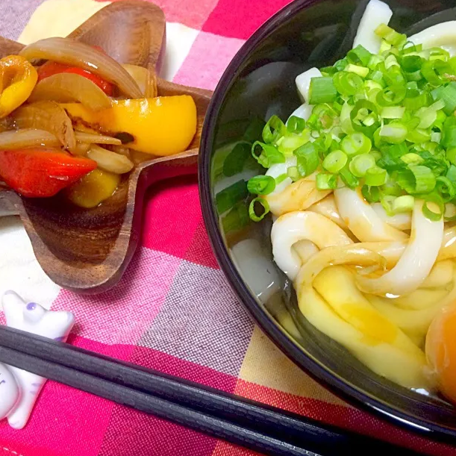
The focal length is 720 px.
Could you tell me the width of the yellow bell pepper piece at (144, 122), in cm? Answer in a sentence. The yellow bell pepper piece at (144, 122) is approximately 1.8 centimetres in width.
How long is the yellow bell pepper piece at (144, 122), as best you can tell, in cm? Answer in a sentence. The true length of the yellow bell pepper piece at (144, 122), not its pixel size, is 4.5 centimetres.
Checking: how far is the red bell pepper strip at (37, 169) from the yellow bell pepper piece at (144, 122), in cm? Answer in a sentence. The distance separating the red bell pepper strip at (37, 169) and the yellow bell pepper piece at (144, 122) is roughly 4.0 centimetres.
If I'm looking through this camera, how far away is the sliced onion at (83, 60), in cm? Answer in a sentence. The image puts the sliced onion at (83, 60) at a depth of 25.6 centimetres.
